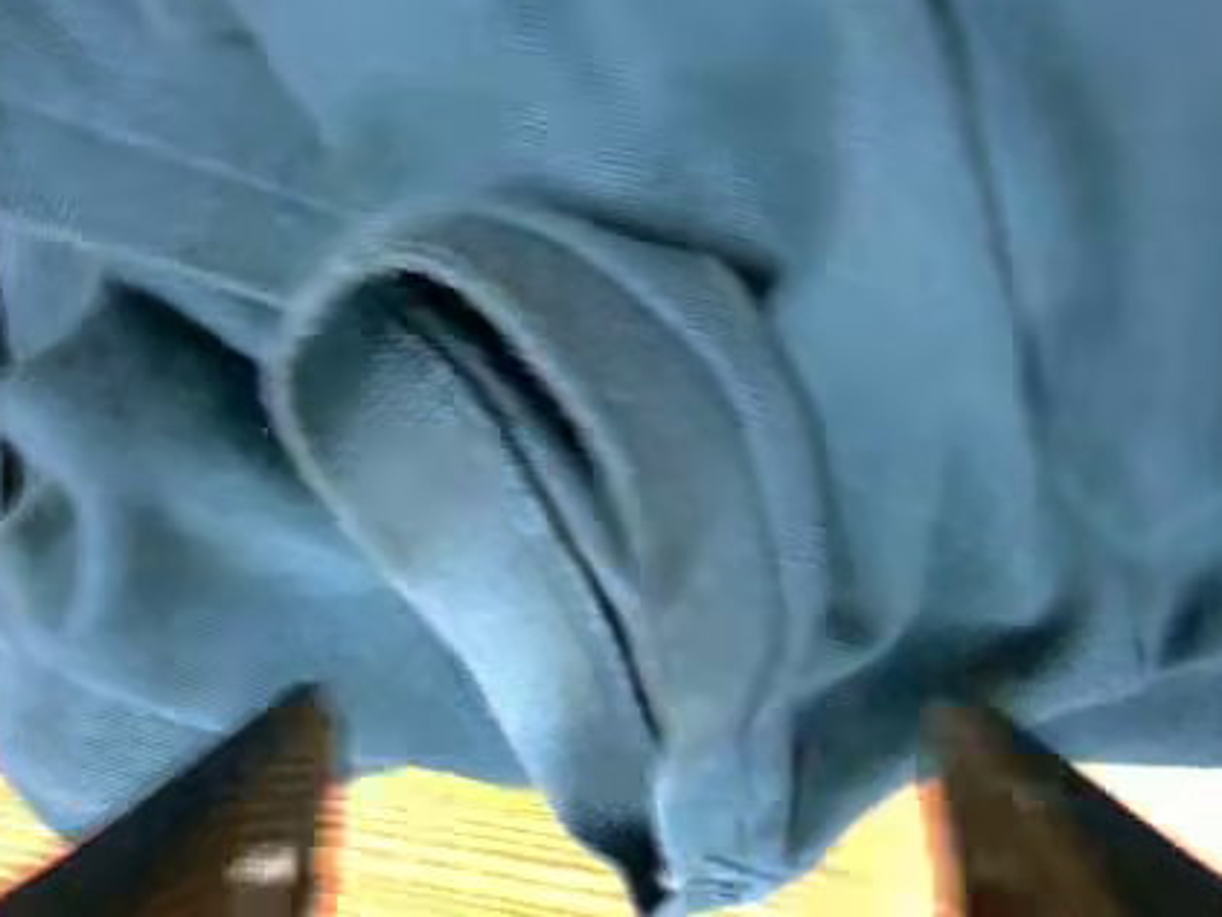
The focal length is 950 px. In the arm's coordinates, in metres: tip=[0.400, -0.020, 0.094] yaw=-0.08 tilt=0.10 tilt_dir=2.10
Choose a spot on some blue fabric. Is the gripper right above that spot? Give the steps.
Blue fabric: at (592, 365)
Where the gripper would land: (657, 473)
Error right in the picture: about -0.009 m
Error up in the picture: about 0.018 m
Picture right, in the arm's axes = (cos(yaw), sin(yaw)) = (cos(-0.08), sin(-0.08)) = (0.997, -0.080)
Picture up, in the arm's axes = (-sin(yaw), cos(yaw)) = (0.080, 0.997)
Move = error right * picture right + error up * picture up = -0.009 * (0.997, -0.080) + 0.018 * (0.080, 0.997) = (-0.008, 0.019) m
New position = tip + move = (0.400, -0.020) + (-0.008, 0.019) = (0.392, -0.001) m
Length of the move = sqrt((-0.008)^2 + 0.019^2) = 0.021 m
Lined up (within 0.02 m)? 0.021 >= 0.02, so no
